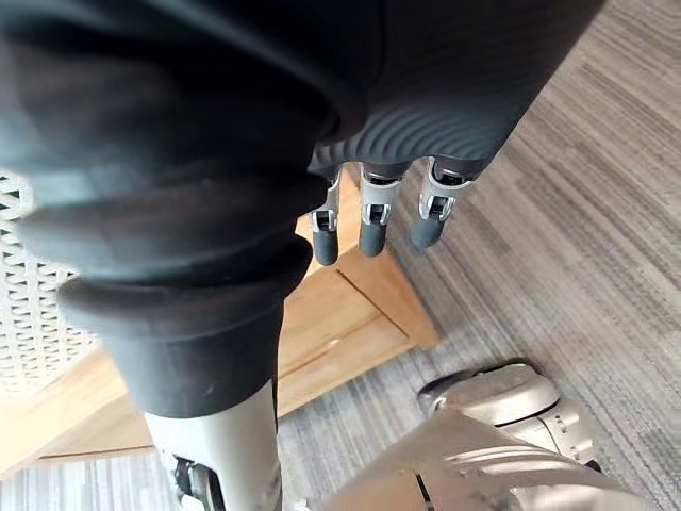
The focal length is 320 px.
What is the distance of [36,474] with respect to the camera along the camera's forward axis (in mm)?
980

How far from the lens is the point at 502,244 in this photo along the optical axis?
61.3cm

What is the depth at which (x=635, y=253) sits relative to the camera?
20.69 inches

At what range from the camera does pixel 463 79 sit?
0.066m

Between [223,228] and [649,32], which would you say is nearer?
[223,228]

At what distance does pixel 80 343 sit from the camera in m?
0.272

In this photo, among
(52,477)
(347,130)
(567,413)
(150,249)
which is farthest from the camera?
(52,477)

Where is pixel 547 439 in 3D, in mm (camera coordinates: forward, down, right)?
(498, 262, 331)

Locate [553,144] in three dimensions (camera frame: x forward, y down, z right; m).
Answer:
(0.623, -0.241, 0.427)

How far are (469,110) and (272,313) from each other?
0.067 meters

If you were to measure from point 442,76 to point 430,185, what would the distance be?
0.086 metres

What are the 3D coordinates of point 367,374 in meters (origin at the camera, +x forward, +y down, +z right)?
(0.660, 0.215, 0.072)

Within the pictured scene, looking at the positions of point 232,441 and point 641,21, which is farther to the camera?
point 641,21

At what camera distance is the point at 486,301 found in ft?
1.956

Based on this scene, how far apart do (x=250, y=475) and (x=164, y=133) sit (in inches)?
3.12

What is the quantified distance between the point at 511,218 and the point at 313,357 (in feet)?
1.512

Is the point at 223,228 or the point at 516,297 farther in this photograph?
the point at 516,297

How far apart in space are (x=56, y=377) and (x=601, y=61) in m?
0.993

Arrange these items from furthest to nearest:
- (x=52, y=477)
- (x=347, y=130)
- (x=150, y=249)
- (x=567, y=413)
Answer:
1. (x=52, y=477)
2. (x=567, y=413)
3. (x=347, y=130)
4. (x=150, y=249)

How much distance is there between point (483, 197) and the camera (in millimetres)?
650

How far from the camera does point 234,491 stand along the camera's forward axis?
79 mm

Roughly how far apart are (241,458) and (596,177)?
2.417 ft

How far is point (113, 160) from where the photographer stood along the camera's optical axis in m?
0.042
